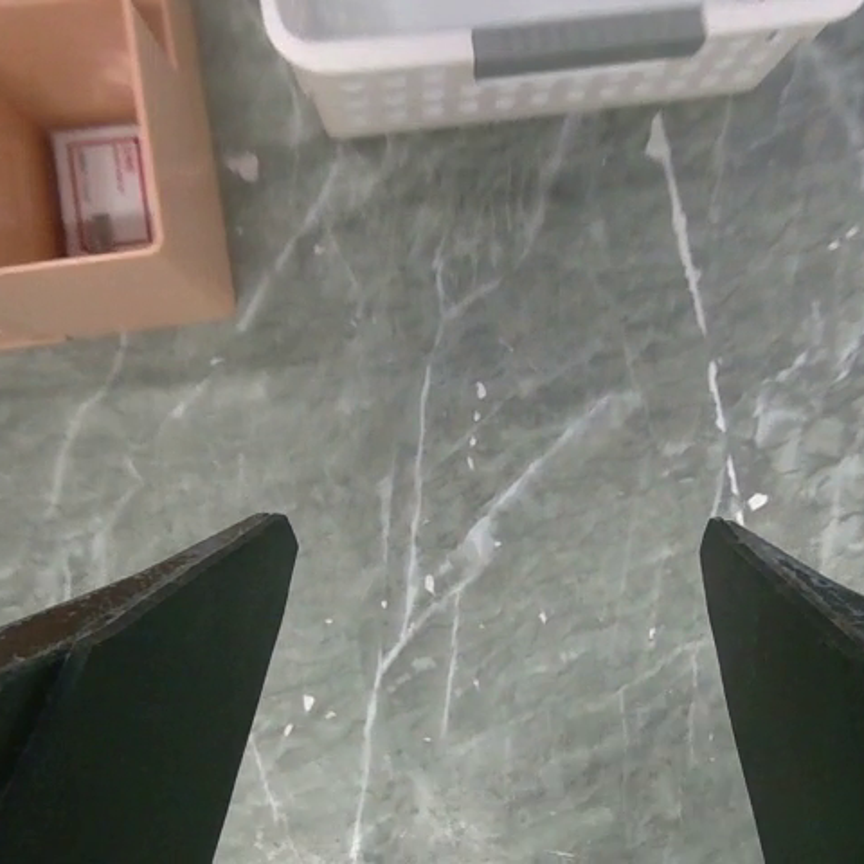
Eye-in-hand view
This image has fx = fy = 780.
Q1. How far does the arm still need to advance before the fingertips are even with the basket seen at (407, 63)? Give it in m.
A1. 0.171 metres

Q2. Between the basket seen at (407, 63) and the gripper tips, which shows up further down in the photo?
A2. the gripper tips

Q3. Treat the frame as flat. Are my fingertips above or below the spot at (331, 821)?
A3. above

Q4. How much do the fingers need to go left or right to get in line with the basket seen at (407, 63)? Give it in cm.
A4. left: 3.4 centimetres

